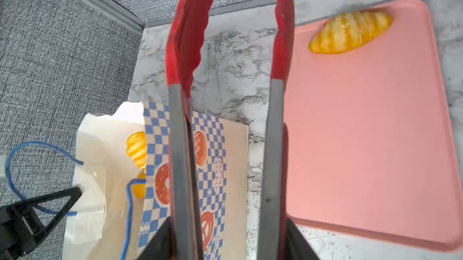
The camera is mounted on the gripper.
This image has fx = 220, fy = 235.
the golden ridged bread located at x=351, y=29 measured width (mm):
64
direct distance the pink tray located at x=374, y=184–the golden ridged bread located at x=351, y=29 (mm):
252
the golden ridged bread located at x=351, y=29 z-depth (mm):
386
